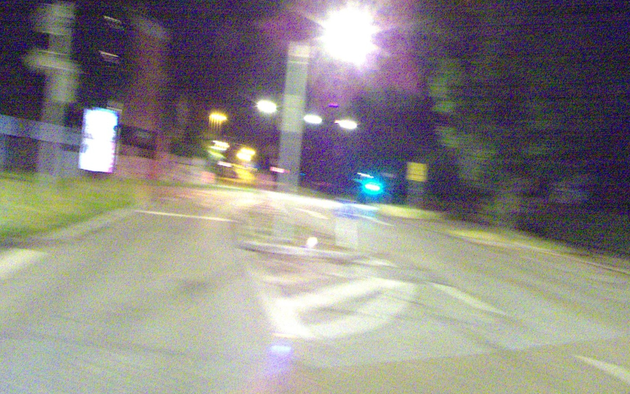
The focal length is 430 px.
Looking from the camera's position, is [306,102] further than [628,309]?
Yes

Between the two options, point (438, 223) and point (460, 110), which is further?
point (438, 223)

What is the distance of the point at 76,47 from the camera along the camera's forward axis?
16601 millimetres

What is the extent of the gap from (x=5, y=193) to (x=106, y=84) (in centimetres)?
1433

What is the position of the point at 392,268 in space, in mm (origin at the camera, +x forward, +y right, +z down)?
(8191, 1472, 1301)

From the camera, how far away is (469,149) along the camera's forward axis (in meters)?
16.1

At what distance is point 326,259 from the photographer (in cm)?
845

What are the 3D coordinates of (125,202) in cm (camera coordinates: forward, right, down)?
(1211, -531, 15)

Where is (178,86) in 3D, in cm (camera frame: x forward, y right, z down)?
(5202, -1658, -1286)

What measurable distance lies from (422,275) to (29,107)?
59.8ft

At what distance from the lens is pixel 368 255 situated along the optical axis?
9.24 m

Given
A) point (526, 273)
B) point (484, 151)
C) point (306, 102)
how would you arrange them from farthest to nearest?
point (306, 102), point (484, 151), point (526, 273)

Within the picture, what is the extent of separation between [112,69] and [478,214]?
20.0 m

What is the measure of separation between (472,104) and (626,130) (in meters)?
14.6

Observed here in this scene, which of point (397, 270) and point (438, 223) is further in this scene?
point (438, 223)

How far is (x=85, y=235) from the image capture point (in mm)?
7959

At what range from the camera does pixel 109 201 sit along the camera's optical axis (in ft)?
35.4

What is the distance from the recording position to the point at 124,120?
35813 millimetres

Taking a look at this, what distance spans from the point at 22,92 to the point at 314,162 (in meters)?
48.6

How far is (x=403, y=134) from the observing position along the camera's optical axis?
210 ft

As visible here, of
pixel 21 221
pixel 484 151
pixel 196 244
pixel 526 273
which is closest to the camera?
pixel 21 221

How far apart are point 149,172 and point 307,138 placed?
103 ft

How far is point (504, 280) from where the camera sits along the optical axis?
26.8ft
